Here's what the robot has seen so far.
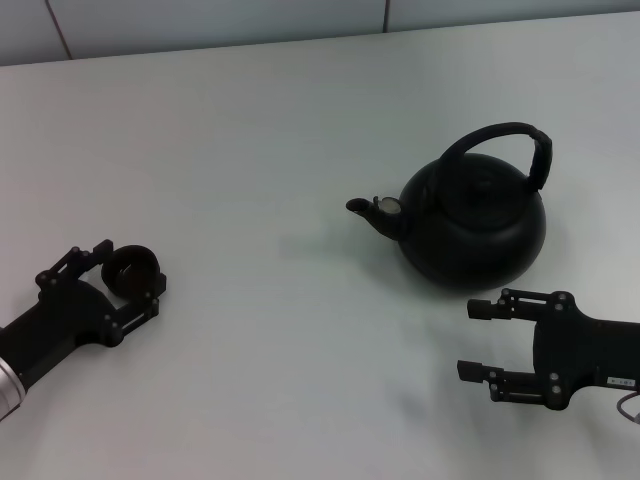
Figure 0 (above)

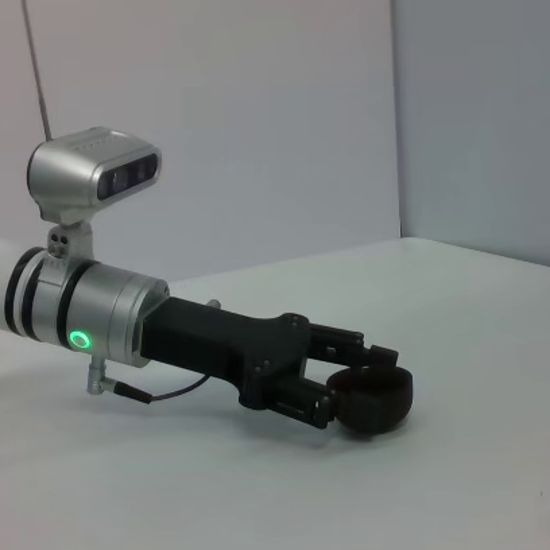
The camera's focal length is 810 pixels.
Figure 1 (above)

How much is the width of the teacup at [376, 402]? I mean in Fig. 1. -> around 4.5 cm
